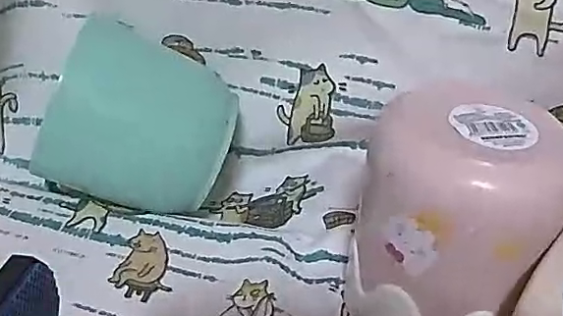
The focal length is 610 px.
Prompt: If this image were mirrored left-to-right, would the mint green cup at (135,139) then be to the right or left of the pink mug at (457,208)?
Response: right

Prompt: From the camera's viewpoint, on which side of the pink mug at (457,208) is the mint green cup at (135,139) not located: right or left?
Response: right

Prompt: Cutting away the image from the top down, is the pink mug at (457,208) gone before the mint green cup at (135,139)?
Response: no

